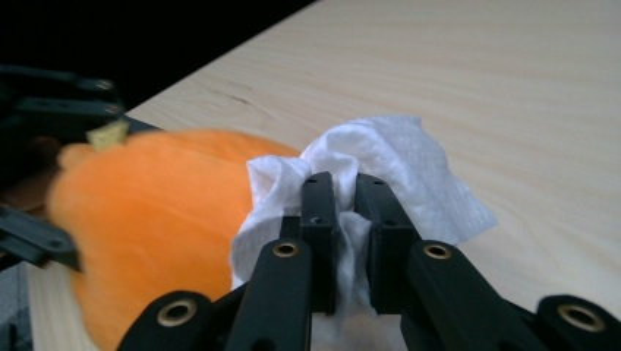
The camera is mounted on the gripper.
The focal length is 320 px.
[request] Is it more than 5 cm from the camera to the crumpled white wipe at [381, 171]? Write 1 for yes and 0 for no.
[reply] 1
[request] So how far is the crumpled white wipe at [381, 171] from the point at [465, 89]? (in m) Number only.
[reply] 0.221
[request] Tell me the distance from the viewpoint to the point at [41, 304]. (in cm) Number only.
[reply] 23.4
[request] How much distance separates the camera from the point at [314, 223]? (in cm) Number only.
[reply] 7.5
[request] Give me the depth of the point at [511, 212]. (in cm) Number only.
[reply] 18.2
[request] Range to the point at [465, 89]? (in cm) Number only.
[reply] 28.1
